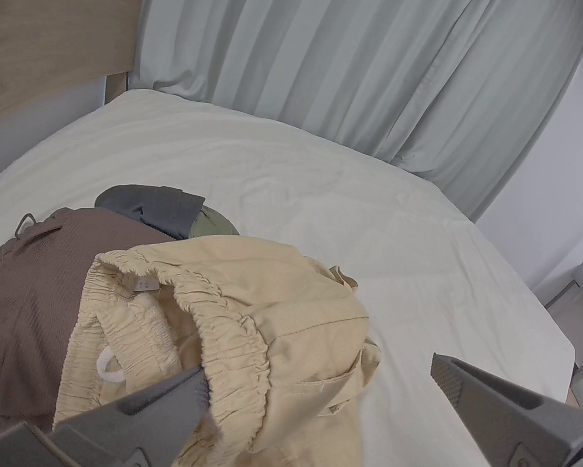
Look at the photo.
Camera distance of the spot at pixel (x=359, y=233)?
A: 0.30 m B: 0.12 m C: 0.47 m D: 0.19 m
C

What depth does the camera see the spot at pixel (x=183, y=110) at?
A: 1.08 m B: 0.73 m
B

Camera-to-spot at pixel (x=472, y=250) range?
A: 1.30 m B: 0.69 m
B

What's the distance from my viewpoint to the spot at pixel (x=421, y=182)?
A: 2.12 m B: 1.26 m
B

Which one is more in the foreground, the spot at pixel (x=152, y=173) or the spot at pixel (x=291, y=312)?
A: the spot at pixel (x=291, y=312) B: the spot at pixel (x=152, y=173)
A

